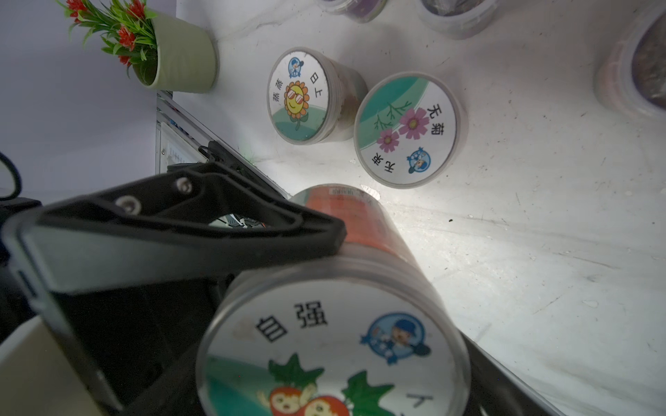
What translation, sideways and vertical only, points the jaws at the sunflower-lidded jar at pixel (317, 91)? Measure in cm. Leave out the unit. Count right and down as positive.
-1.2, -7.8
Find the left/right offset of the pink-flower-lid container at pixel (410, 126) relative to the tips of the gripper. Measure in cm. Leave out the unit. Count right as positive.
6.1
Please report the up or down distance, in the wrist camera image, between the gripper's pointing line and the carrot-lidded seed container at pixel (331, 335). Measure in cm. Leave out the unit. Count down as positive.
-3.3
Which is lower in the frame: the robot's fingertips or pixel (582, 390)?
pixel (582, 390)
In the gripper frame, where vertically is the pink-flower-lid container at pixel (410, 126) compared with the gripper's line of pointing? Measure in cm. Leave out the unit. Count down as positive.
-5.7
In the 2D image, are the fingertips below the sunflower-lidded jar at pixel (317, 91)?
yes
